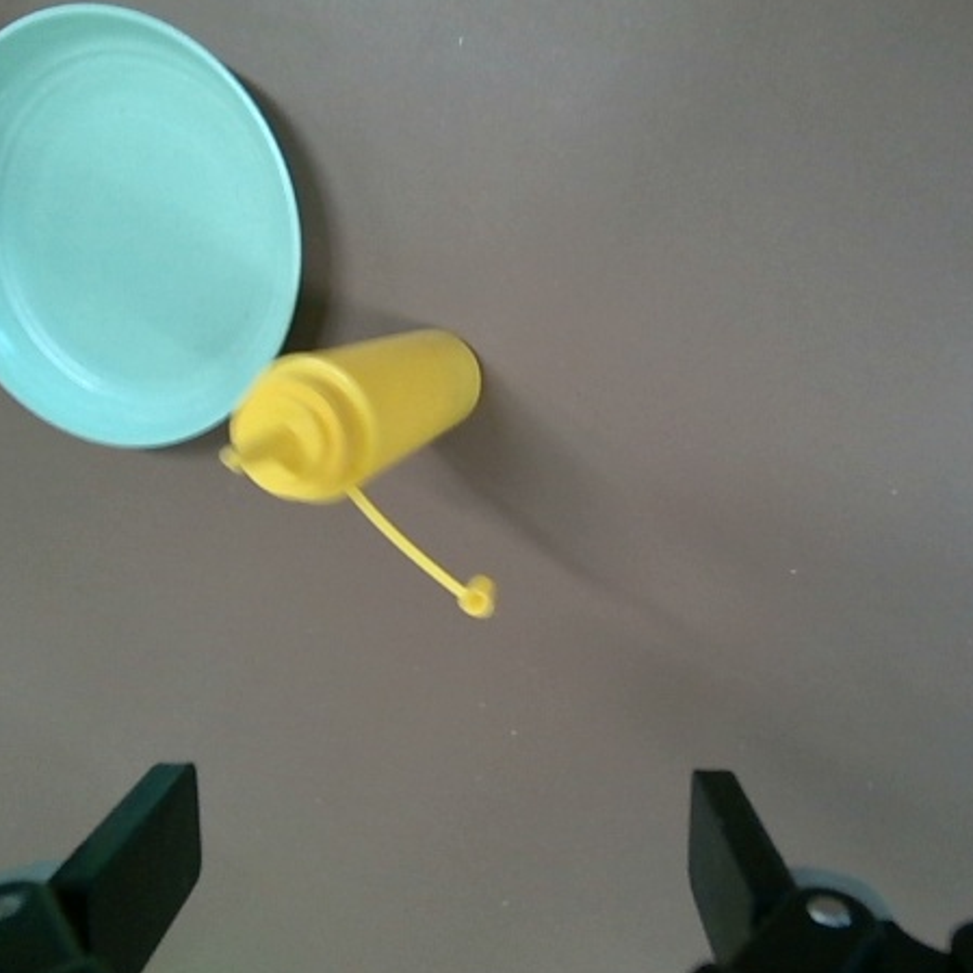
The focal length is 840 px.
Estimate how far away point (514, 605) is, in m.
0.419
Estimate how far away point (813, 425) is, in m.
0.367
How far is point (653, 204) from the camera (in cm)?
35.8
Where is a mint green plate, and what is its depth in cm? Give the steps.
Position in the image: (115, 228)
Edges: (12, 24), (211, 423)
Size in the image = √((211 - 12)² + (423 - 24)²) = 446 px
True size ≈ 19.7 cm
Depth = focal length · true size / size in the image = 840 · 19.7 / 446 = 37.1 cm
